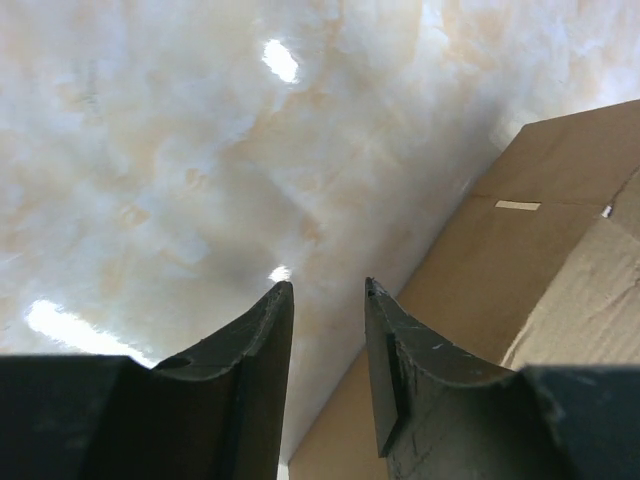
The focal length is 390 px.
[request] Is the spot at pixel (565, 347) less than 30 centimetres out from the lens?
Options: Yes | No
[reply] Yes
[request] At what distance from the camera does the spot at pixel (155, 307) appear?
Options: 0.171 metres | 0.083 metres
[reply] 0.171 metres
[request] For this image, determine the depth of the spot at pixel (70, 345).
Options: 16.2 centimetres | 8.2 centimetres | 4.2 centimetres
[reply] 16.2 centimetres
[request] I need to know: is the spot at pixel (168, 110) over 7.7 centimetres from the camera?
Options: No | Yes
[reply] Yes
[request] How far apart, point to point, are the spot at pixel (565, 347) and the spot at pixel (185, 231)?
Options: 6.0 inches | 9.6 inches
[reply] 6.0 inches
